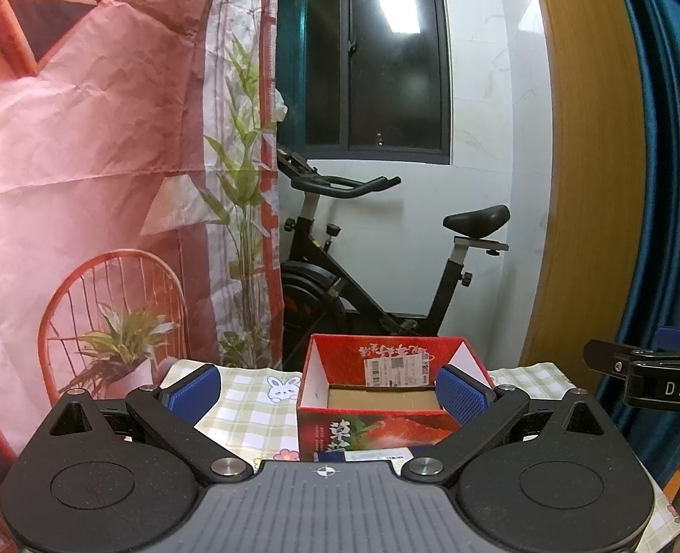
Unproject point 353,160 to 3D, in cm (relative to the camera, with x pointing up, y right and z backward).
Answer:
(53.2, 6.2, -146.6)

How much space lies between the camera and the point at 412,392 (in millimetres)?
658

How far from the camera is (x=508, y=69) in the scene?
1124mm

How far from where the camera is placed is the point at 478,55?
45.26 inches

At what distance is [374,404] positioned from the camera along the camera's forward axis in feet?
2.037

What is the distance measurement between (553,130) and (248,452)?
103.7 cm

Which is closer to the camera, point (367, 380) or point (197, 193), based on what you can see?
point (367, 380)

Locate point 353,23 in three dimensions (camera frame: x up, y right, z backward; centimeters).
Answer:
(131.9, 8.1, -137.5)

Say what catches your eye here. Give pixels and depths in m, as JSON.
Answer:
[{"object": "red box", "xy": [384, 391], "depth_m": 0.659}, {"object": "checked cloth", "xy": [248, 411], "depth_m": 0.589}]

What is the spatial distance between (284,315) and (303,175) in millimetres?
593

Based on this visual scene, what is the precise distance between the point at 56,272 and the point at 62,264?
0.018 meters

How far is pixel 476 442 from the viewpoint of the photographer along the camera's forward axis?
0.067 meters

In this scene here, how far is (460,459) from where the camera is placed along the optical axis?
0.061 m

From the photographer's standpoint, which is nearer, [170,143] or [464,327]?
[170,143]

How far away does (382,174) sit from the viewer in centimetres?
143.6

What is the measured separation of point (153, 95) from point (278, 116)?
104.0 centimetres

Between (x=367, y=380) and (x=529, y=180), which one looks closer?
(x=367, y=380)

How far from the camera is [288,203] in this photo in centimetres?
137.7
